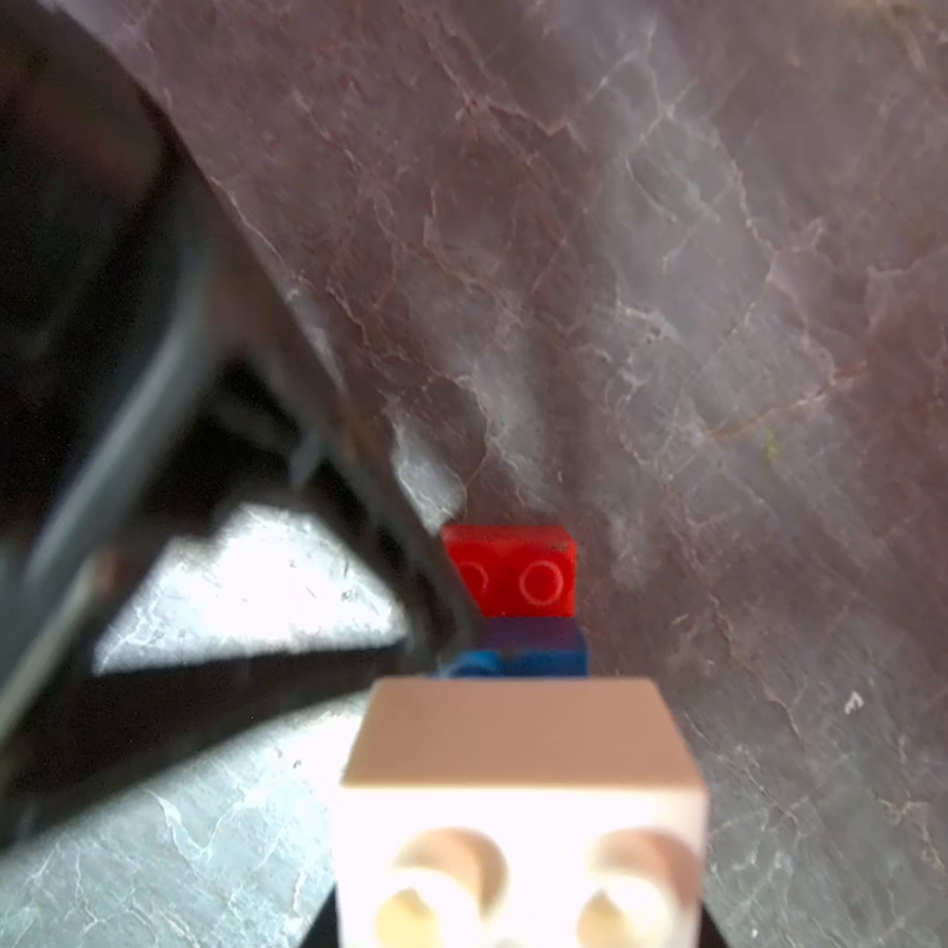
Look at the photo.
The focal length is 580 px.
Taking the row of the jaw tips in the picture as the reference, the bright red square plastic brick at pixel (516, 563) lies above it.
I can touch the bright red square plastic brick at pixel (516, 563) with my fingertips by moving 3 mm to the right, 22 mm up and 45 mm forward.
